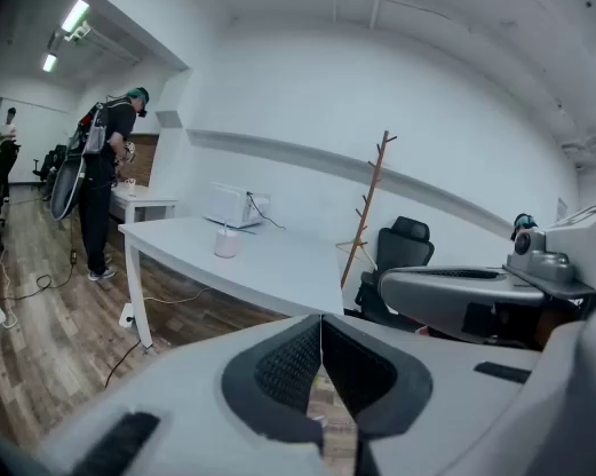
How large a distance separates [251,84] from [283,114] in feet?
1.736

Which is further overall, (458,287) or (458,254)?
(458,254)

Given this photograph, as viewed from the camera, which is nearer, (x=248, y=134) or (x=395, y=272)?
(x=395, y=272)

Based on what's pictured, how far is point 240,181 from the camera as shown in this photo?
162.7 centimetres

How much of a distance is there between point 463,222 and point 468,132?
891 millimetres

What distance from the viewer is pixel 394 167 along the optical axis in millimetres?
1212

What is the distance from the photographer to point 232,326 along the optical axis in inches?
49.17

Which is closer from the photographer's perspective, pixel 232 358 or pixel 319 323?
pixel 232 358

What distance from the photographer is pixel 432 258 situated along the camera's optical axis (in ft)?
4.428

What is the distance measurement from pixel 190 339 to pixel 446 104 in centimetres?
283.2

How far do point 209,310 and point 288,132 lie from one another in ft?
5.360

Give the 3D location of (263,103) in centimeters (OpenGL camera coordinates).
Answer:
(-34.3, 121.8, -133.3)

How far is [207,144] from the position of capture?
165.2 cm

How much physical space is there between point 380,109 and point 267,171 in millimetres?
1156

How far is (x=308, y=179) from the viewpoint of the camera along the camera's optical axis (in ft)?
4.883

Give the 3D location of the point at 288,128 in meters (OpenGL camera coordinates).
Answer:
(-0.096, 0.931, -1.329)

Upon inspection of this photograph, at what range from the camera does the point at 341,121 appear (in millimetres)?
1235

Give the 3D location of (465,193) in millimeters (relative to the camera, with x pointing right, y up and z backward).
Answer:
(1482, 391, -1104)

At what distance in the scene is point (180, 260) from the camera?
21.50 inches

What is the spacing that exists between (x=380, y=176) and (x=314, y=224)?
733 mm

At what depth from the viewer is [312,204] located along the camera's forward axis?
1511 mm

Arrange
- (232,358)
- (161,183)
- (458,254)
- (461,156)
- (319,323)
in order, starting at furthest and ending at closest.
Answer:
(161,183)
(458,254)
(461,156)
(319,323)
(232,358)

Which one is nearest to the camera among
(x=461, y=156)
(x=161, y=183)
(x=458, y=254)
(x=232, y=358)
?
(x=232, y=358)
